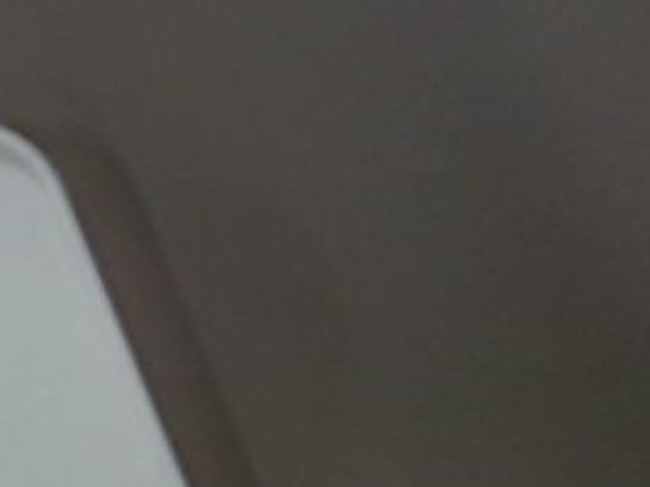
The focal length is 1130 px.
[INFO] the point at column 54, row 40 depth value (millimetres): 329
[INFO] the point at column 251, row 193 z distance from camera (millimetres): 321
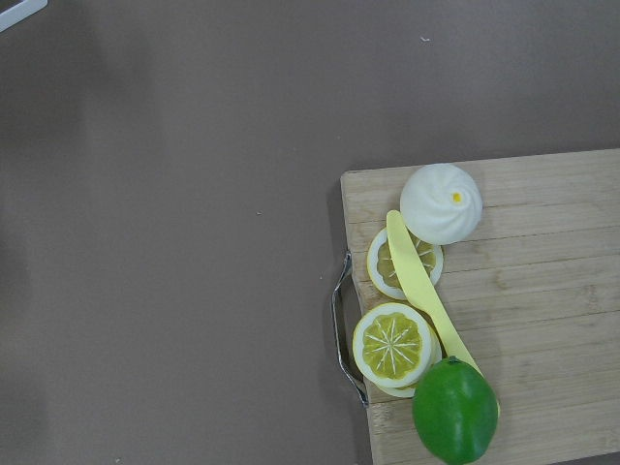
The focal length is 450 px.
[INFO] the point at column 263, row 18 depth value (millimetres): 365
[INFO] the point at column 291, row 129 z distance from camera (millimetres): 359
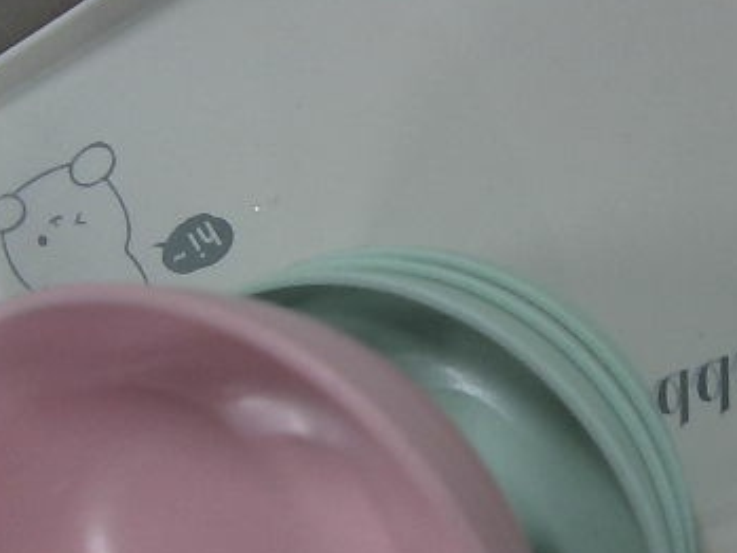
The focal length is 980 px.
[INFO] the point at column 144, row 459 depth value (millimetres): 226
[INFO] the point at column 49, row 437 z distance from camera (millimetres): 223
